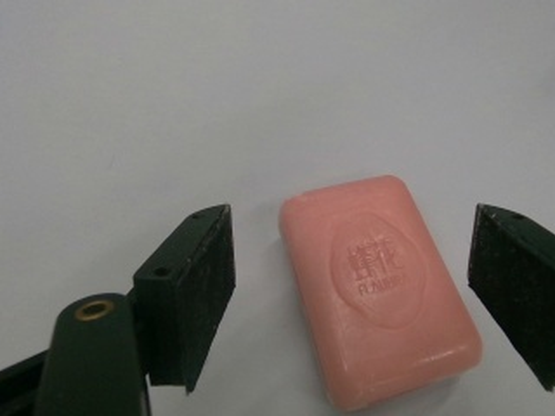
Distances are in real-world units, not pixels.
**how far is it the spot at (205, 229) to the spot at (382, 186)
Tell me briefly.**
roughly 8.2 centimetres

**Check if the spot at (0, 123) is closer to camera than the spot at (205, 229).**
no

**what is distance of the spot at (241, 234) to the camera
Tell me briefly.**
Roughly 16.6 centimetres.

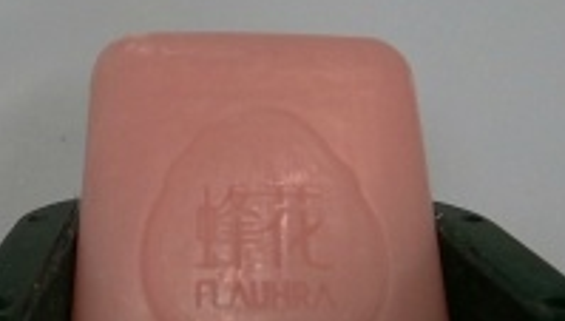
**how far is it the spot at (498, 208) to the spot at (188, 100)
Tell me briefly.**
roughly 8.9 centimetres

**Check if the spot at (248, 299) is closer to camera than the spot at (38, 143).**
yes

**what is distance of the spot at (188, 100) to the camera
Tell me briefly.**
Roughly 8.0 centimetres.

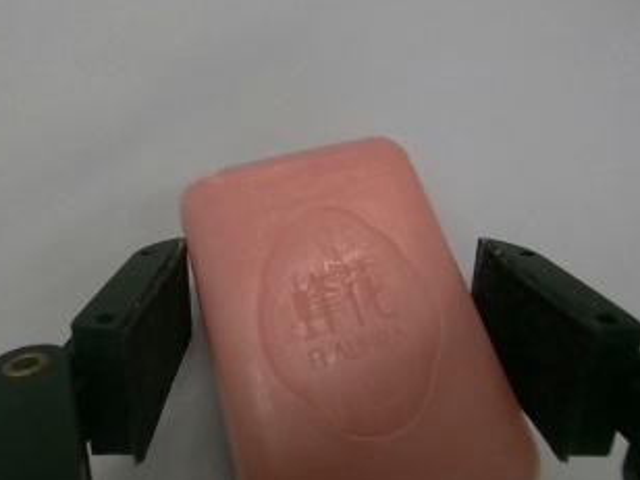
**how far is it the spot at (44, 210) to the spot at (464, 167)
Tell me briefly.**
roughly 11.8 centimetres

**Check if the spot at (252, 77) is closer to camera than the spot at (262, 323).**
no

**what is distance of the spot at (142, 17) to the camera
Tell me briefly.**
Roughly 14.5 centimetres.

